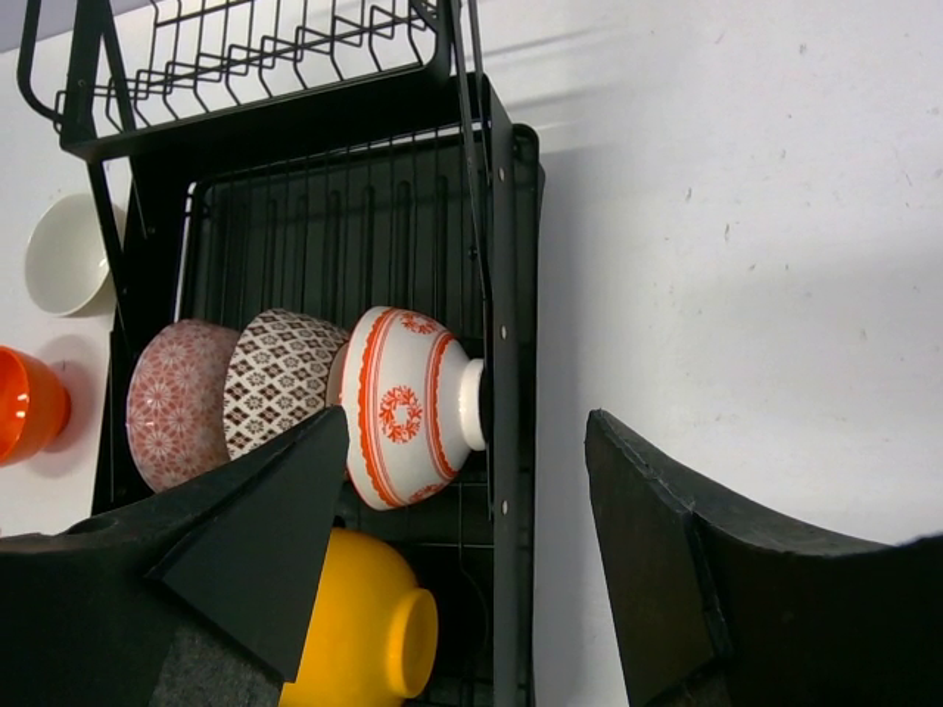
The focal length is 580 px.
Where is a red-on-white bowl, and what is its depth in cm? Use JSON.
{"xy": [410, 383], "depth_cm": 28.3}
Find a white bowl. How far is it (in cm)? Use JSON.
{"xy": [67, 264], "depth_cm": 53.7}
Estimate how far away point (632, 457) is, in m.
0.106
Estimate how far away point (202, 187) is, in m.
0.477
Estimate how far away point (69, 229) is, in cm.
53.2
